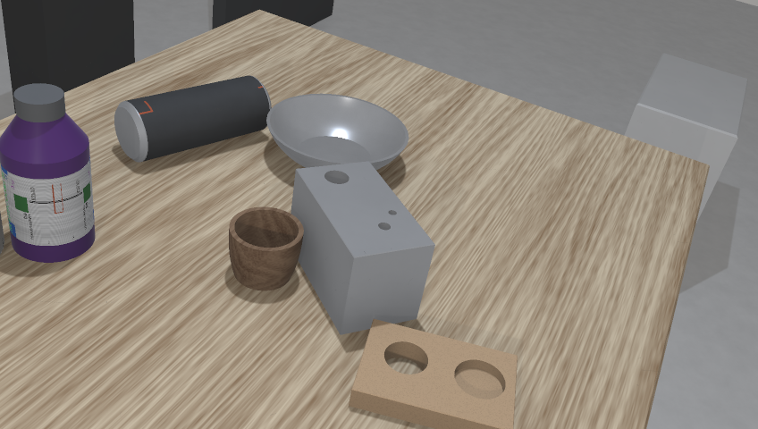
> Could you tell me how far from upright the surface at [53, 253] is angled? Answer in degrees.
0
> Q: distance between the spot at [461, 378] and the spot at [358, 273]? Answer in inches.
3.8
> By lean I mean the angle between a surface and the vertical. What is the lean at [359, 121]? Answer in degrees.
42
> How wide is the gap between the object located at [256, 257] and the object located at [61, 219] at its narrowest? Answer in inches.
3.9
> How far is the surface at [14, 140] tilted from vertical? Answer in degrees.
33
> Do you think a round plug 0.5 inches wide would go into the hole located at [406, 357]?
yes
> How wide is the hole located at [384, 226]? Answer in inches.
0.3
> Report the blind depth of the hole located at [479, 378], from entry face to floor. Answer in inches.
0.3
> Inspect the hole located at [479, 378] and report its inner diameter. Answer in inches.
1.3
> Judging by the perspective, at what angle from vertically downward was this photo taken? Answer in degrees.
56
